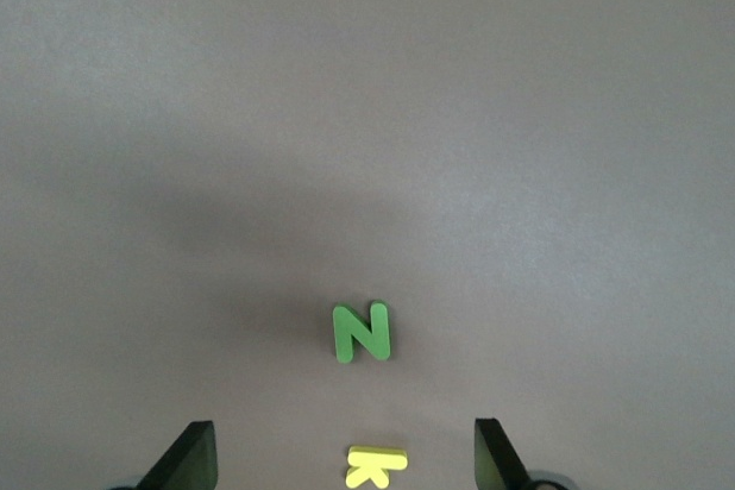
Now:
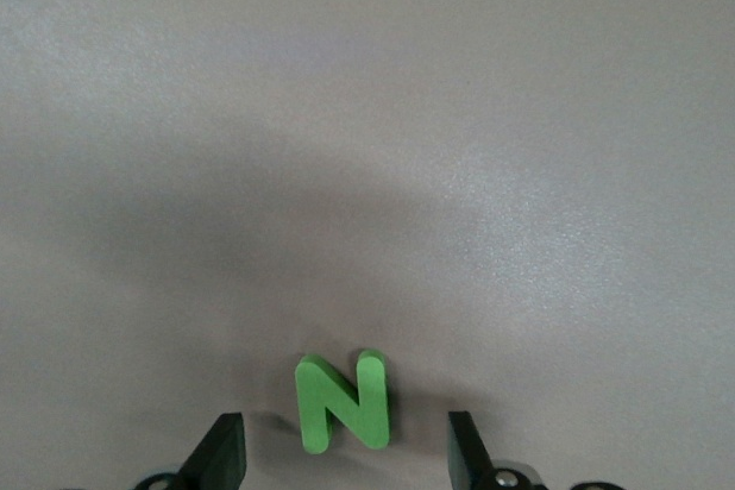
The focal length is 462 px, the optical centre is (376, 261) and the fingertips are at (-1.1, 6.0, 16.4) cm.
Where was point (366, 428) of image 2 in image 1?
[376, 347]
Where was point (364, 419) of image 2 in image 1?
[375, 341]
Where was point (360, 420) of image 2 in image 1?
[372, 342]
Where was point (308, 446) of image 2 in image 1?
[340, 358]
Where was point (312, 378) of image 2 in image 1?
[343, 316]
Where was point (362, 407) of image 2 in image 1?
[373, 334]
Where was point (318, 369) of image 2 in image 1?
[347, 310]
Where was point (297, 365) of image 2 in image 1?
[333, 308]
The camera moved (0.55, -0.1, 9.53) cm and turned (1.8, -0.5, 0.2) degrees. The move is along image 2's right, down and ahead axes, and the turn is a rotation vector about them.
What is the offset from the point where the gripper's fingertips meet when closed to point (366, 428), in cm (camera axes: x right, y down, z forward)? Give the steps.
Same point in image 1: (376, 347)
Lens distortion: small
With the camera's turn undone = (376, 347) rotated by (-1.8, 0.5, -0.2) degrees = (380, 362)
Shift in y = 362 − 428 = -66 px
Pixels from centre = 362 − 261 = 101 px
Depth = (focal length × move down − pixels from centre × move ahead) / shift = (462 × (-0.1) − 101 × 9.53) / (-66) = (-46.2 − 962.53) / (-66) = -1008.73 / (-66) = 15.3 cm
Right of the camera = (x − centre x) × depth / focal length = (366 − 376) × 15.3 / 462 = -0.3 cm
Down from the camera = (y − centre y) × depth / focal length = (428 − 261) × 15.3 / 462 = 5.5 cm
From the fingertips = (right, down, depth) − fingertips = (-0.3, 5.5, 15.3) − (-1.1, 6.0, 16.4) = (0.8, -0.5, -1.1) cm
Would closing now pinch that exact spot? yes
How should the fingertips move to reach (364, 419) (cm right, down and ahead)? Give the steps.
Same point in image 1: (375, 341)
Lens distortion: small
With the camera's turn undone = (375, 341) rotated by (-1.8, 0.5, -0.2) degrees = (379, 356)
Shift in y = 356 − 419 = -63 px
Pixels from centre = 356 − 261 = 95 px
Depth = (focal length × move down − pixels from centre × move ahead) / shift = (462 × (-0.1) − 95 × 9.53) / (-63) = (-46.2 − 905.35) / (-63) = -951.55 / (-63) = 15.1 cm
Right of the camera = (x − centre x) × depth / focal length = (364 − 376) × 15.1 / 462 = -0.4 cm
Down from the camera = (y − centre y) × depth / focal length = (419 − 261) × 15.1 / 462 = 5.2 cm
From the fingertips = (right, down, depth) − fingertips = (-0.4, 5.2, 15.1) − (-1.1, 6.0, 16.4) = (0.7, -0.8, -1.3) cm
Would closing now pinch that exact spot? yes
